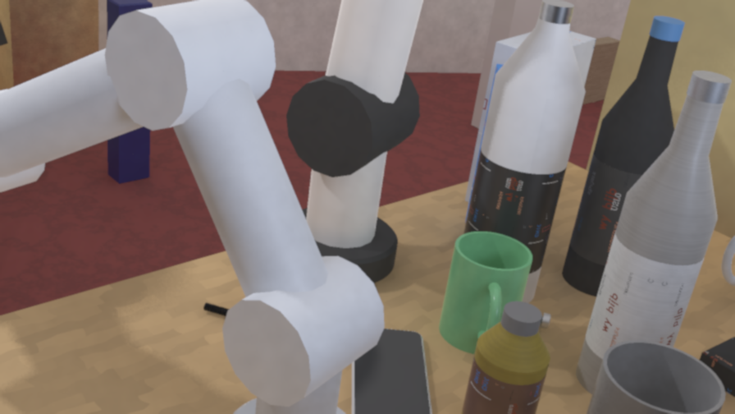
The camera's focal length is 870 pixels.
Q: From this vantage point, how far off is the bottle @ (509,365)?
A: Around 67.5 cm.
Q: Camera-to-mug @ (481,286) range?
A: Around 80.0 cm.
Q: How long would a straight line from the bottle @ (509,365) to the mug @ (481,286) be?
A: Around 13.4 cm.
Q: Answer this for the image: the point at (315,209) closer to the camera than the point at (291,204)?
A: No.
